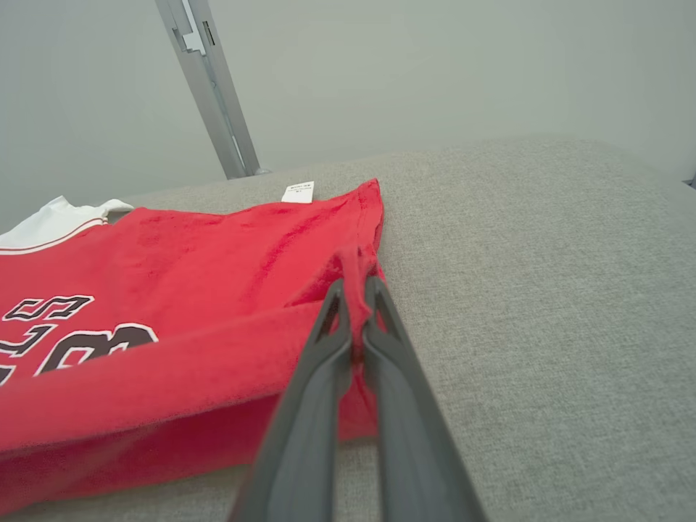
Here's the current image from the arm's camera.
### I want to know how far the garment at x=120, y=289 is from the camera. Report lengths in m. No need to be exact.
0.24

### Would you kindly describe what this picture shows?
A gripper is pinching the edge of a red garment with dark, white-outlined lettering, which lies on a grey fabric-like surface in front of a pale wall.

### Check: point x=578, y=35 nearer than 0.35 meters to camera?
nope

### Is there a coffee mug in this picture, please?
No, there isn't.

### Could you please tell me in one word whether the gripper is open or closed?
Closed

